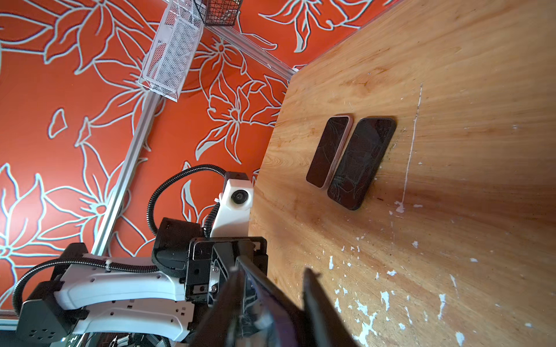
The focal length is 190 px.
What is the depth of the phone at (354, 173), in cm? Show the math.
Actual size ~ 15.1 cm
Edges: (341, 204), (379, 118)
Size in the image = sqrt((379 - 341)**2 + (204 - 118)**2) = 94 px
Depth = focal length * actual size / size in the image = 190 * 15.1 / 94 = 30.5 cm
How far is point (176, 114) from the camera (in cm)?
68.7
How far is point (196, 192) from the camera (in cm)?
73.7
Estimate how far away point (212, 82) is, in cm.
72.4
